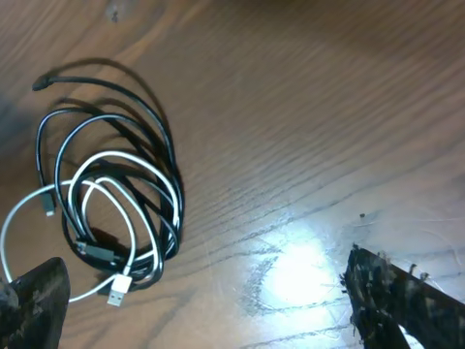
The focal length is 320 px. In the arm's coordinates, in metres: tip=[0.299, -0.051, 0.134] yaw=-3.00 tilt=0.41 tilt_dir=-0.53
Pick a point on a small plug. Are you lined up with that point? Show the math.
Small plug: pixel (120, 285)
Spot straight below the gripper: (265, 188)
Offset right in the picture ≈ -0.129 m
Offset up in the picture ≈ -0.103 m
Picture right, in the arm's axes = (cos(yaw), sin(yaw)) = (cos(-3.00), sin(-3.00)) = (-0.990, -0.141)
Picture up, in the arm's axes = (-sin(yaw), cos(yaw)) = (0.141, -0.990)
Move = offset right × picture right + offset up × picture up = -0.129 × (-0.990, -0.141) + (-0.103) × (0.141, -0.990) = (0.113, 0.120) m
Target = tip + move = (0.299, -0.051) + (0.113, 0.120) = (0.412, 0.069) m
Distance to move = √(0.113² + 0.120²) = 0.165 m
Lined up (within 0.02 m)? 0.165 ≥ 0.02, so no
